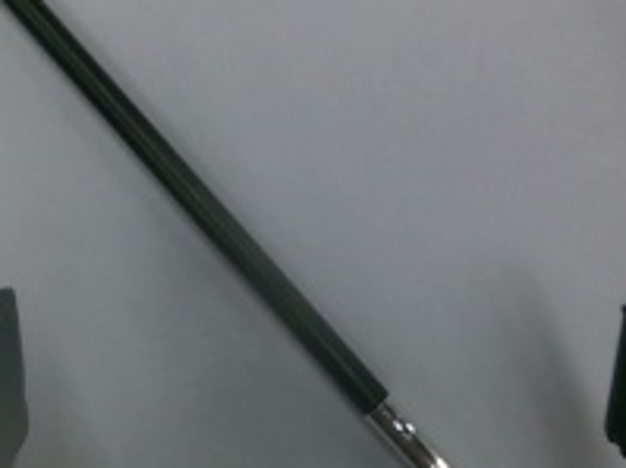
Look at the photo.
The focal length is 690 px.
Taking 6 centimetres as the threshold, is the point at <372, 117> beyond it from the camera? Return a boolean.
True

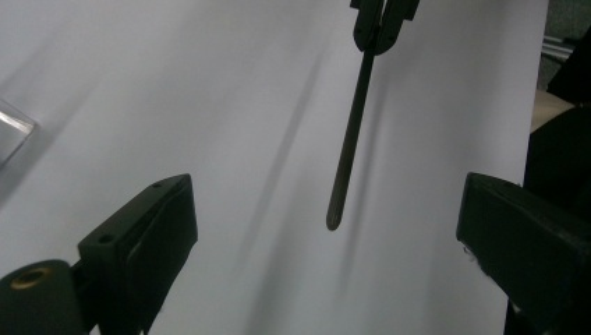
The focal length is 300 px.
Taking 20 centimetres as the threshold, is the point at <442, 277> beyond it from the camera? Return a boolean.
False

